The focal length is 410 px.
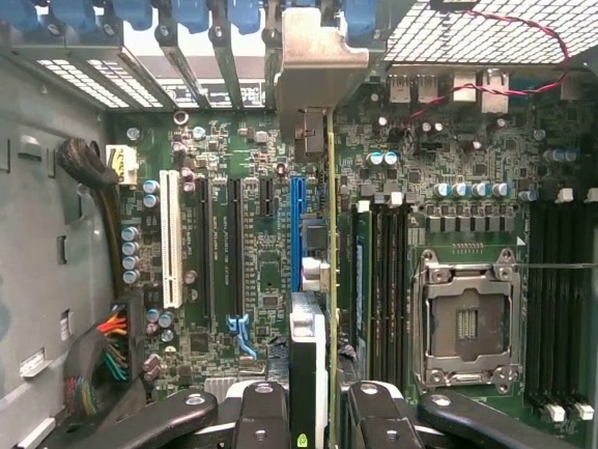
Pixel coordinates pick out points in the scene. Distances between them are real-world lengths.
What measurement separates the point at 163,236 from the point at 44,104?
98 millimetres

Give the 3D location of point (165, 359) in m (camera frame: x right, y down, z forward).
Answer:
(-0.089, 0.090, 0.267)

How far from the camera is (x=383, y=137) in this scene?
272mm

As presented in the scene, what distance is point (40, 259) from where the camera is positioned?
183 millimetres

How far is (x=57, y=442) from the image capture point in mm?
171

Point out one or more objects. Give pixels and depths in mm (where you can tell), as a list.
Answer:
- motherboard [260,186]: 260 mm
- processor socket [472,321]: 281 mm
- gpu [308,384]

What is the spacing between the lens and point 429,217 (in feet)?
0.902

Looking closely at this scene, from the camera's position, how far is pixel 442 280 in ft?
0.901

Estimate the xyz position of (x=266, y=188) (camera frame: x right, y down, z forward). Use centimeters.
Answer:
(-2.1, -2.3, 26.0)

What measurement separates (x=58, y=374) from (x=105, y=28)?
159mm

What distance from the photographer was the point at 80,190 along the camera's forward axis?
0.695 ft

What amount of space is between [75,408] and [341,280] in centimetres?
16.8

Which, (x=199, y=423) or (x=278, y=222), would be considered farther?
(x=278, y=222)

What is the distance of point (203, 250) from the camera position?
26.4 centimetres

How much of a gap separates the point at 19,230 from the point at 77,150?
1.99 inches

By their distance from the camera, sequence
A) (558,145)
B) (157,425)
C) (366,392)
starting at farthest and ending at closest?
(558,145), (366,392), (157,425)

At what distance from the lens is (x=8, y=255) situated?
16.0 cm

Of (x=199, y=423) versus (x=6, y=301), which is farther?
(x=6, y=301)
